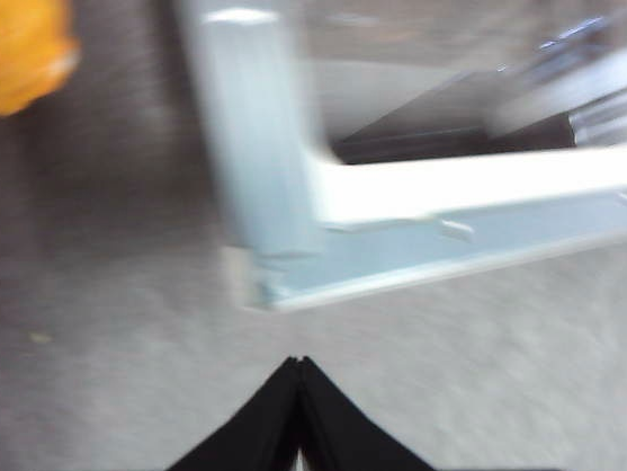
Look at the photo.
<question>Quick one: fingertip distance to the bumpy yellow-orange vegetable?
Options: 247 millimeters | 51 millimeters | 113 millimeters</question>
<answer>113 millimeters</answer>
